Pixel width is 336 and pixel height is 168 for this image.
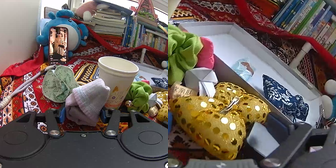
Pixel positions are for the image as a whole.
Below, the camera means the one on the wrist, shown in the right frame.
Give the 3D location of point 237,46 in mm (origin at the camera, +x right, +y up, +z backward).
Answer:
(-33, 91, -414)

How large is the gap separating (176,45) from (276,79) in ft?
0.871

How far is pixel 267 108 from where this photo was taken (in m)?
0.209

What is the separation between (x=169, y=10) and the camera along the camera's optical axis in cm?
17.8

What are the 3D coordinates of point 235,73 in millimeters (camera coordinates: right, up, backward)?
(-22, 13, -233)

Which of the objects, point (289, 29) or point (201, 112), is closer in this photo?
point (201, 112)

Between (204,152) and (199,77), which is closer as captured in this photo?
(204,152)

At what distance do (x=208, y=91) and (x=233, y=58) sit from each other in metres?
0.177

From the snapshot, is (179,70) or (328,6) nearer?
(179,70)

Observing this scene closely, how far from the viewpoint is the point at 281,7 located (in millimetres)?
524

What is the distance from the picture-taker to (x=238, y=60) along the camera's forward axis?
341 mm

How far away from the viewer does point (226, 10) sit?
21.30 inches

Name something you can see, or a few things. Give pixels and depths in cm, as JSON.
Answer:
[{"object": "gold sequinned pouch", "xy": [219, 121], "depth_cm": 14.4}, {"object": "green scrunchie", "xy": [172, 55], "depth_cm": 18.4}, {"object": "white box", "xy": [228, 27], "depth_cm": 42.7}, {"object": "navy floral pouch", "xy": [282, 97], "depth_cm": 27.3}]

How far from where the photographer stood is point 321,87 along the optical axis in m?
0.555

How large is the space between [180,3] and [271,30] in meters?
0.287

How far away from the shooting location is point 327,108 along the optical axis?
1.352 ft

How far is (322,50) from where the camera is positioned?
498 millimetres

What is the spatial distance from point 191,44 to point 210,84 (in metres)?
0.050
